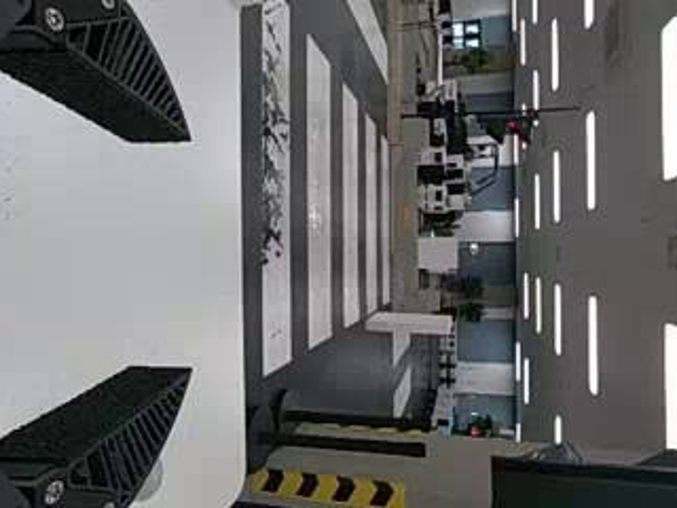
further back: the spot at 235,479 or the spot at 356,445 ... spot at 356,445
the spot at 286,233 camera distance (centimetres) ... 289
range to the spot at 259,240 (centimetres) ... 251
